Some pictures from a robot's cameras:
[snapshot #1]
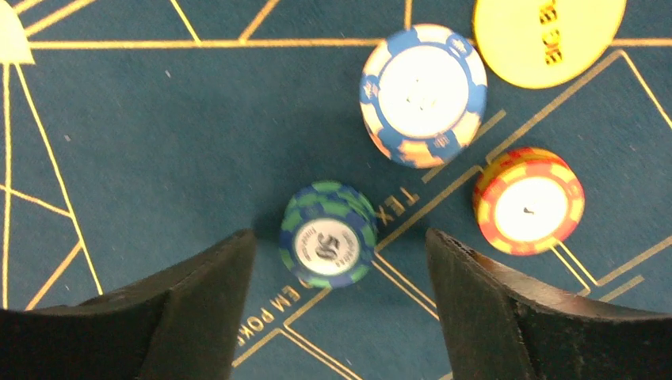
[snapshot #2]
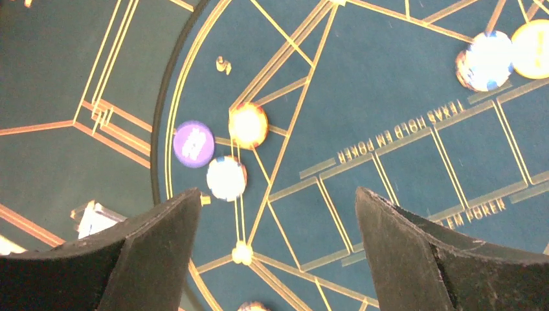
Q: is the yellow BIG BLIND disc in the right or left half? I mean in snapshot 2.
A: right
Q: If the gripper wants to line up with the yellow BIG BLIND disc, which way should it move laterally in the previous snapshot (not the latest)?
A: right
